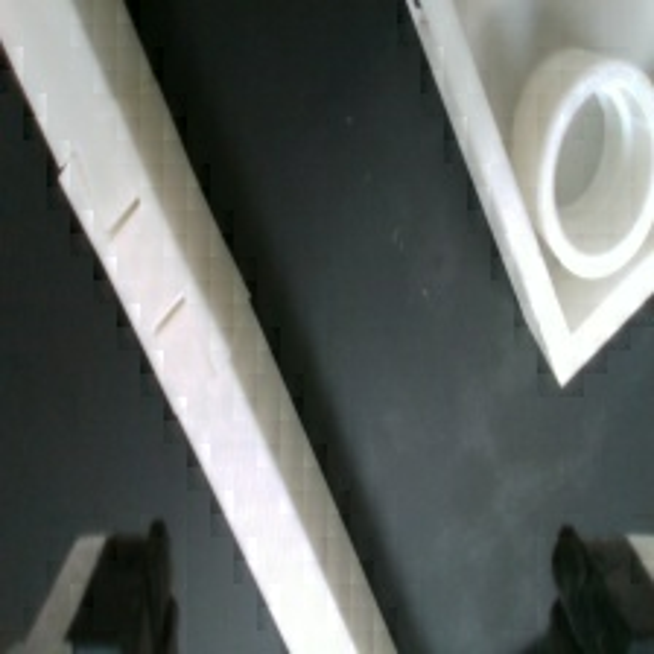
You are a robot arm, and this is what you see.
Operator: Which one is closer to the lens, the point at (205,611) or the board at pixel (220,357), in this image?
Robot: the board at pixel (220,357)
Operator: I'd like to know the distance between the board at pixel (220,357) and the white rail at pixel (182,337). Use centimeters.
Robot: about 1.1 cm
Operator: What's the range from the camera to the white rail at pixel (182,337) (centimeters)?
Robot: about 13.6 cm
